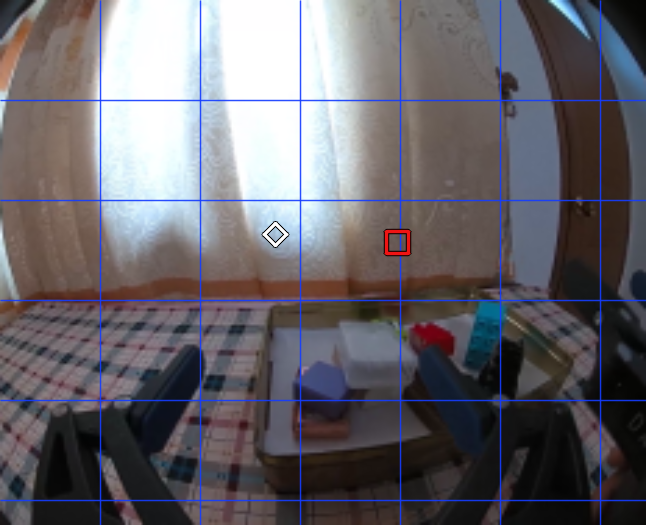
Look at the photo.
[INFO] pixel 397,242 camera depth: 16 in
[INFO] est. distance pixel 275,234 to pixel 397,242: 8 in
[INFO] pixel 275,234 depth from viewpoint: 15 in
